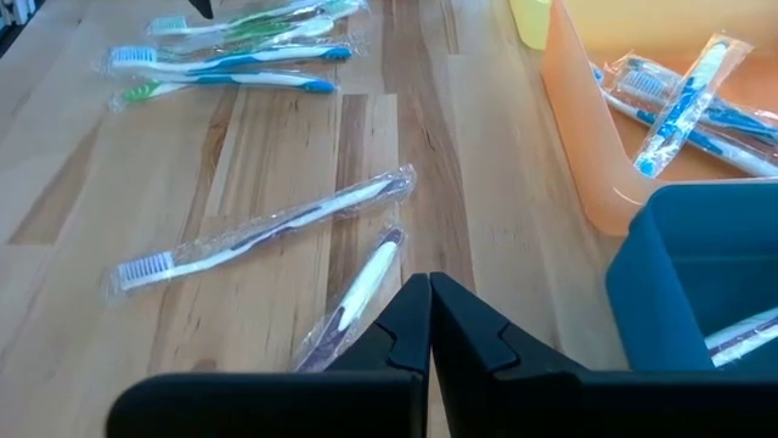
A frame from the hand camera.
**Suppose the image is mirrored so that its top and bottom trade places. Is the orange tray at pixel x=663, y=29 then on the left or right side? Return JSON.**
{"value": "right"}

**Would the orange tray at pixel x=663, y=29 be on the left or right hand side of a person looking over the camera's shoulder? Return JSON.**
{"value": "right"}

